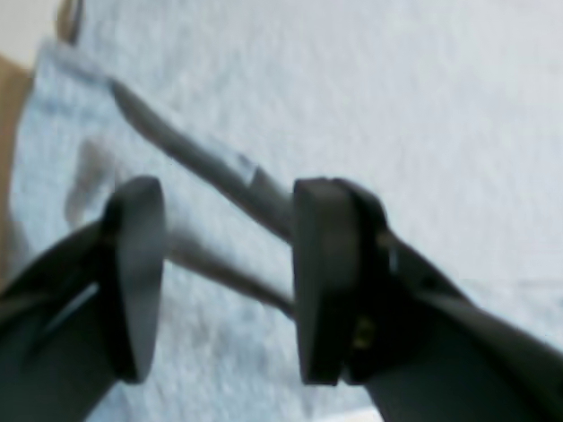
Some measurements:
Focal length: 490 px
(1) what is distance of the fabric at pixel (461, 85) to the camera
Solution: 28.6 centimeters
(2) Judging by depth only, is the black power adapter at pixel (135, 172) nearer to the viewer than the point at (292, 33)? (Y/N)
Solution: no black power adapter in this image
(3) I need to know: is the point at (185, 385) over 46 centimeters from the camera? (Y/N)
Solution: N
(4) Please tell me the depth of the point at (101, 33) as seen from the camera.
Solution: 20.5 centimeters
